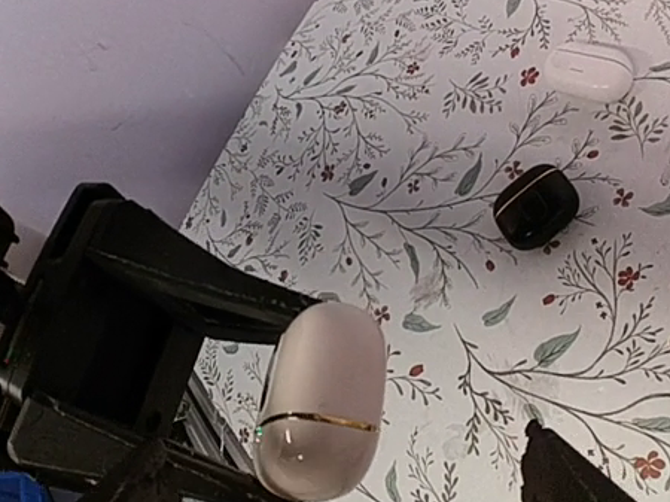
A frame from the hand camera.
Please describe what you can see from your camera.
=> My black gripper has a glossy white case with a gold line between its fingers, while a black case and another white case lie on a surface printed with plants.
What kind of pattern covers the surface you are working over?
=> Branches, leaves and red flowers
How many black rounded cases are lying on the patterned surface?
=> Just one
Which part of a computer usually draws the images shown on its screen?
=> The graphics processor (GPU)
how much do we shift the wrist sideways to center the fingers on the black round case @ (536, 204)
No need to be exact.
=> Right: 115 millimeters
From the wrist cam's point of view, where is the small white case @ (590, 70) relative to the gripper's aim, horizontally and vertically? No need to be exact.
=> Right: 160 millimeters, up: 40 millimeters
